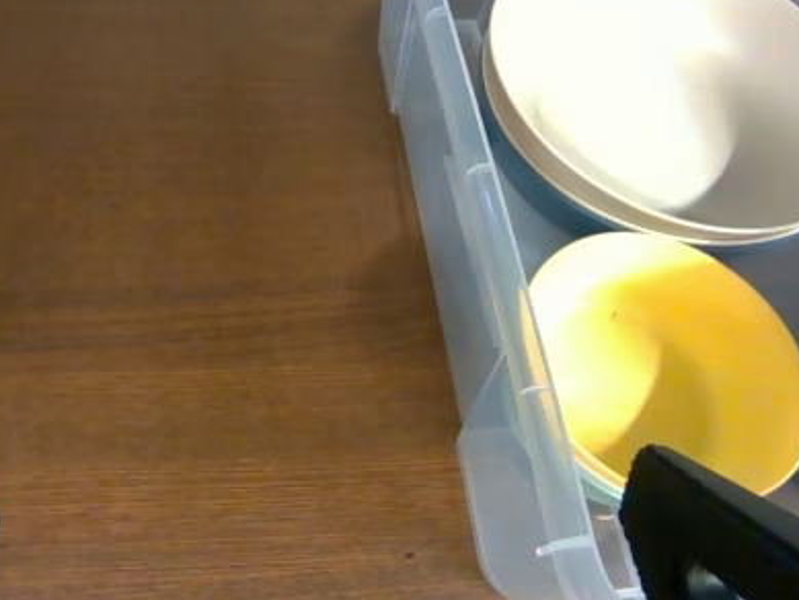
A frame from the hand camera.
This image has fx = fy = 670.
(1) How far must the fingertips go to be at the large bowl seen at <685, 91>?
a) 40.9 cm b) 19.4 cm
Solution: a)
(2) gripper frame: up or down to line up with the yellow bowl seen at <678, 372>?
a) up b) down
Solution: b)
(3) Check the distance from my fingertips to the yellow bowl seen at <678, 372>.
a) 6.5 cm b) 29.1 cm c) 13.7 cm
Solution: b)
